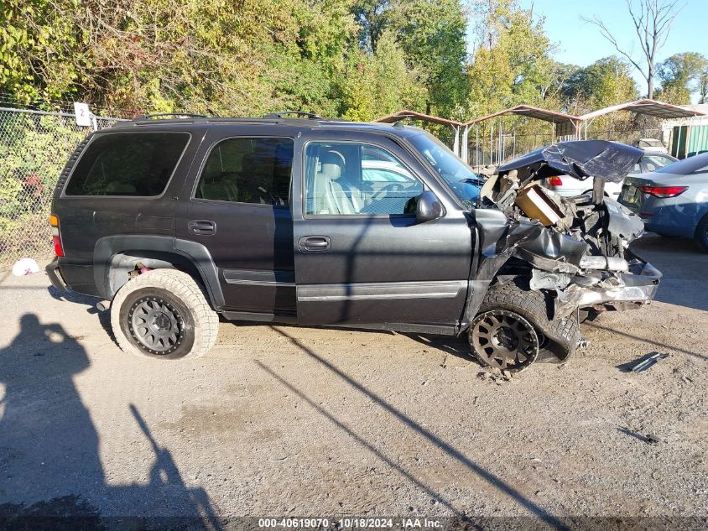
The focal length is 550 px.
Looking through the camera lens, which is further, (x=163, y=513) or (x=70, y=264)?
(x=70, y=264)

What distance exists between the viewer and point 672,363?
4463 mm

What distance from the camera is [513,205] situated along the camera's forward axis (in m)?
4.83

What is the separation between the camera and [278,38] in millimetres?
20783

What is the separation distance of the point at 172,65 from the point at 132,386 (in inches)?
349

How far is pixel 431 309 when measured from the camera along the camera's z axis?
4.30 m

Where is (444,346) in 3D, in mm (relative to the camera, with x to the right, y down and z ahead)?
(827, 738, 5027)

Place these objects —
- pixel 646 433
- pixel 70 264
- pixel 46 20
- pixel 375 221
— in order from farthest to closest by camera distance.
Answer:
pixel 46 20
pixel 70 264
pixel 375 221
pixel 646 433

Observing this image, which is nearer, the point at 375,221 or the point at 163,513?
the point at 163,513

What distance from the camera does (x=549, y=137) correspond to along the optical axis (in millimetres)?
28508

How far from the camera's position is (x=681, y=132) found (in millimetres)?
22725

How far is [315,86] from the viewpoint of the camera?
27.0 meters

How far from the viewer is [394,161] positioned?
4.25m

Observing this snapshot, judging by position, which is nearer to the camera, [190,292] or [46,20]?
[190,292]

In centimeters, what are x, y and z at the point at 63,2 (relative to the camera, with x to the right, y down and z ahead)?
(-450, -408, 849)

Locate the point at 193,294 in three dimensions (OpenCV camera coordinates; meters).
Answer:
(-1.37, 0.25, 4.67)

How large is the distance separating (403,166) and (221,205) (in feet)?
4.96

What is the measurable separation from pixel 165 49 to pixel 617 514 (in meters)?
10.9

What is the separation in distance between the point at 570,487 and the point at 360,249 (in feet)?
6.90

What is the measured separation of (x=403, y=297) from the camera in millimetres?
4265

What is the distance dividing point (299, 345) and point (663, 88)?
58529mm

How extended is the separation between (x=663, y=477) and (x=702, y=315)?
10.2 ft

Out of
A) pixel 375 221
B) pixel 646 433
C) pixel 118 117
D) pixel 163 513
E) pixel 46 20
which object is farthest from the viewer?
pixel 118 117
